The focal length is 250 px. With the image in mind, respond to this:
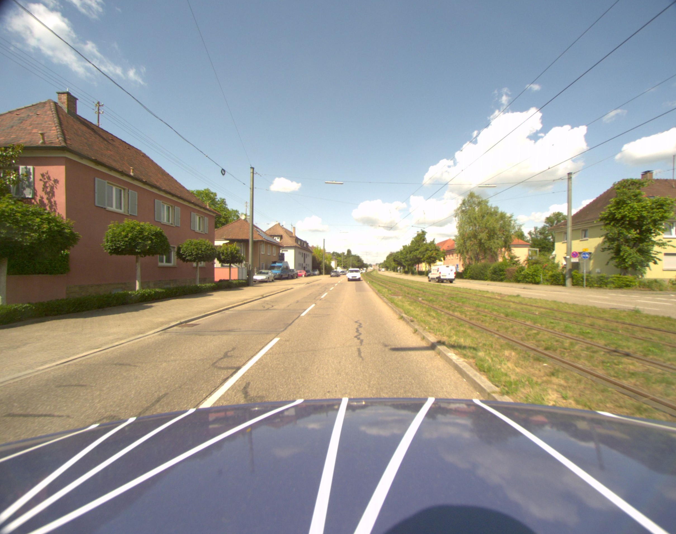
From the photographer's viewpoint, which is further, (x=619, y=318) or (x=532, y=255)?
(x=532, y=255)

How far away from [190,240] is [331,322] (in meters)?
17.3

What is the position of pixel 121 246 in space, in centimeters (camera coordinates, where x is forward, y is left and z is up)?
(1136, 935, 89)

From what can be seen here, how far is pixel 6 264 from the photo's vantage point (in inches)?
309

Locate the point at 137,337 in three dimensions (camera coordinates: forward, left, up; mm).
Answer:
(6766, 5192, -1849)

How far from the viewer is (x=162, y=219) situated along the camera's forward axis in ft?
59.0

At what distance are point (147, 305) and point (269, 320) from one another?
6.77 meters

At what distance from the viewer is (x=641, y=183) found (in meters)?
20.0

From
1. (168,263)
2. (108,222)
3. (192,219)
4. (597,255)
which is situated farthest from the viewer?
(597,255)

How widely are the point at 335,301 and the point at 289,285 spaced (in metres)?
15.1

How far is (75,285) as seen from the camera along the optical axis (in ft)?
39.5

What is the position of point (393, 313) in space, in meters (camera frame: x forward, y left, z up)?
(8.73, -1.93, -1.63)

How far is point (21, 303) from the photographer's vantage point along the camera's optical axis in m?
10.1

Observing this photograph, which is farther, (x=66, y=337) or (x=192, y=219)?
(x=192, y=219)

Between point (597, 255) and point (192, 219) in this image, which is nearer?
point (192, 219)

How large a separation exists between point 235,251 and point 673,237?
124 ft

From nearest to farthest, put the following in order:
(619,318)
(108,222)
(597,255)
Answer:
1. (619,318)
2. (108,222)
3. (597,255)

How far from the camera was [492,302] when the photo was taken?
11.6 metres

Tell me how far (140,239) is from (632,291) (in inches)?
1182

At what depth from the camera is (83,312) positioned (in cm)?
895

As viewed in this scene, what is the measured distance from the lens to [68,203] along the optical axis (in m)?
11.8

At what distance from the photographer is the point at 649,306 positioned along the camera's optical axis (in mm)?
10473

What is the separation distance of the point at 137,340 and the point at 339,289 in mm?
15879
